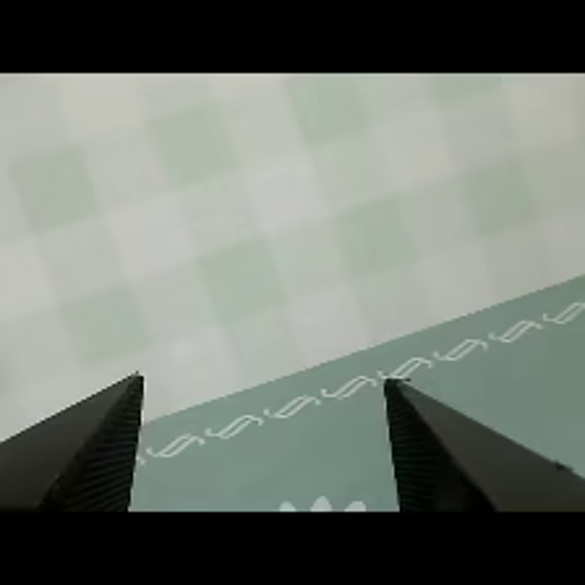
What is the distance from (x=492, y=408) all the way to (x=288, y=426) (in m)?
0.120

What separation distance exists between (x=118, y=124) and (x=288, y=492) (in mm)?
221

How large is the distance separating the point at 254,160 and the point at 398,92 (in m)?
0.088

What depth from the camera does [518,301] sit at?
361mm

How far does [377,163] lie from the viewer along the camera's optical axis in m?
0.345

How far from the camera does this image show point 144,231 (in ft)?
1.089

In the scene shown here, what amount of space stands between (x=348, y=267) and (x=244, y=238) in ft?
0.197

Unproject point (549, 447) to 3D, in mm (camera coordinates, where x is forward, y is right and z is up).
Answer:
(372, 164, -86)

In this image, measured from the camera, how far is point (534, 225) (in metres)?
0.359

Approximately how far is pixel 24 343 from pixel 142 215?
0.299ft

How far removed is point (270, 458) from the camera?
351 mm

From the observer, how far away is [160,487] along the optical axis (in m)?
0.345

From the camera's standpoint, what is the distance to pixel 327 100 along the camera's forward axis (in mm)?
340

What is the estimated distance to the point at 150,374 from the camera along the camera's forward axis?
339 mm

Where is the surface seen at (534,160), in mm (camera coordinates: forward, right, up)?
(356, 149, 81)

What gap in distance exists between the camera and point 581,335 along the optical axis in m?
0.368

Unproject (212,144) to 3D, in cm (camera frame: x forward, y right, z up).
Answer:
(33.3, -3.2, 8.4)

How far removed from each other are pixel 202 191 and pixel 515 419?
223 mm
